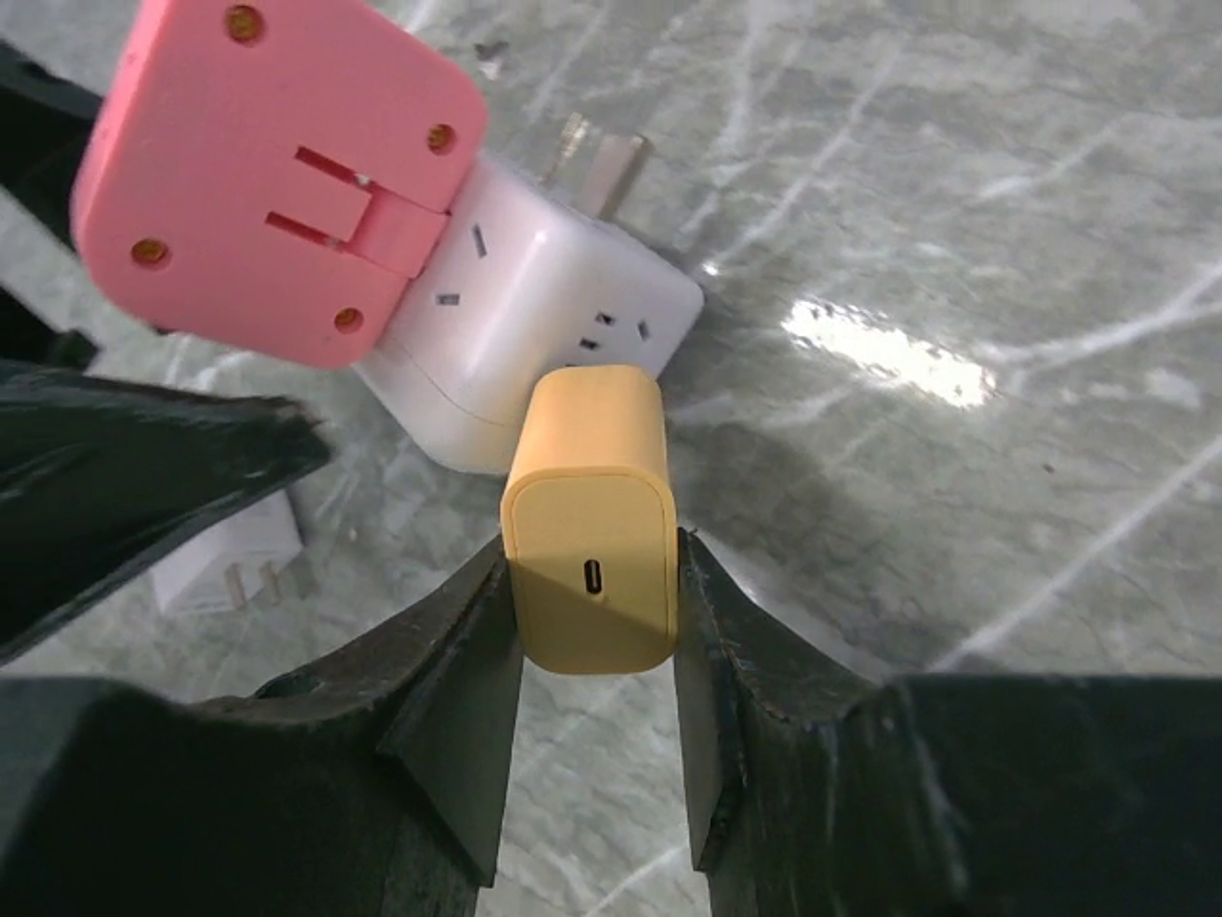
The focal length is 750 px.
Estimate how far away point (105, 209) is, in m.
0.11
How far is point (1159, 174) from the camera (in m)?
0.14
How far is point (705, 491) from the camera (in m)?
0.18
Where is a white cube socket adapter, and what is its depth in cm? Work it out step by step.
Position in the image: (235, 562)
Endpoints: (160, 608), (298, 535)
Apparent span = sqrt((298 - 160)^2 + (608 - 535)^2) = 156 px
True span: about 5.6 cm
Depth = focal length * true span / apparent span = 750 * 5.6 / 156 = 26.9 cm
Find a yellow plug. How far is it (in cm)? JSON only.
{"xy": [587, 507], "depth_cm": 11.7}
